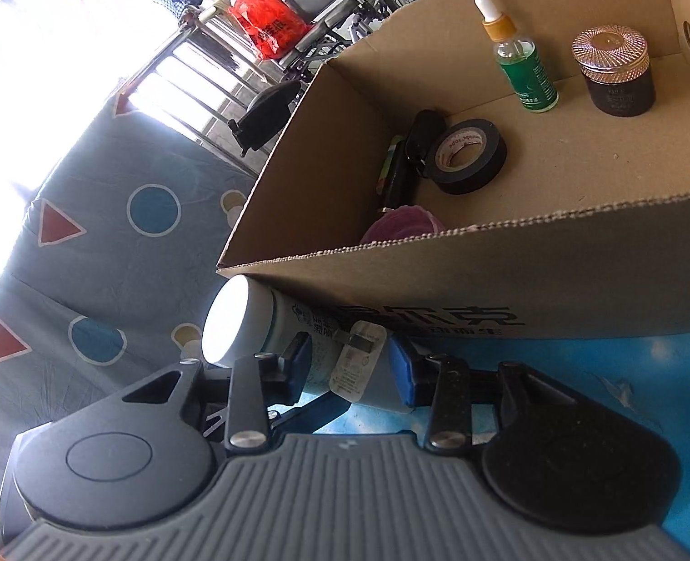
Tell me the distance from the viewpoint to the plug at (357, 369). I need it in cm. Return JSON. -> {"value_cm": 17.7}
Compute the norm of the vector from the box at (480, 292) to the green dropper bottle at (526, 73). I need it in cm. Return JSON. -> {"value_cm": 18.3}
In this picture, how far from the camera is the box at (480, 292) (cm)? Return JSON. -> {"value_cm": 11.5}
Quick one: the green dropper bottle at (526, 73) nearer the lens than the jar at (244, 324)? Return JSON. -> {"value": false}
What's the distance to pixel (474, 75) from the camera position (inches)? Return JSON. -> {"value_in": 9.3}
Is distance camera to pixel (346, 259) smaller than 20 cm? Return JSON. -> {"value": true}
